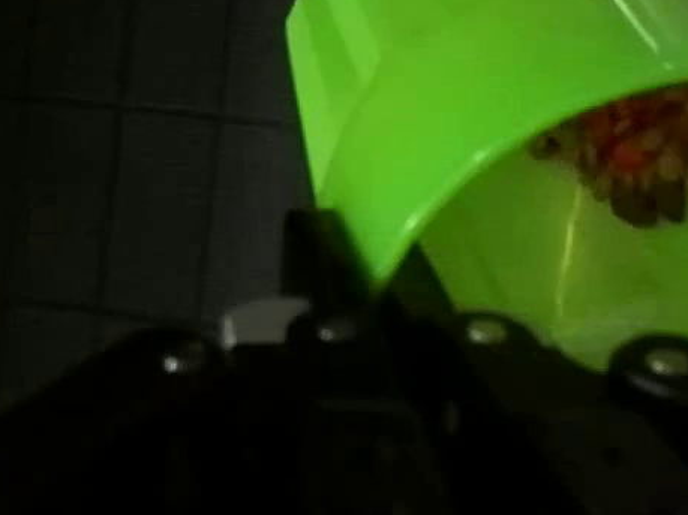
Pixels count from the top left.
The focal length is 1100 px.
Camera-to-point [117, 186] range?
0.514 m or so.

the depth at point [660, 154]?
I'd say 0.218 m.

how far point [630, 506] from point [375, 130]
It's about 0.080 m.

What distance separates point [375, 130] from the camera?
0.165 m, roughly.

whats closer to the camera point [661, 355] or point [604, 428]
Point [604, 428] is closer.

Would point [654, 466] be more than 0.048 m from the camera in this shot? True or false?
True.

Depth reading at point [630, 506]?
Estimated at 0.098 m.

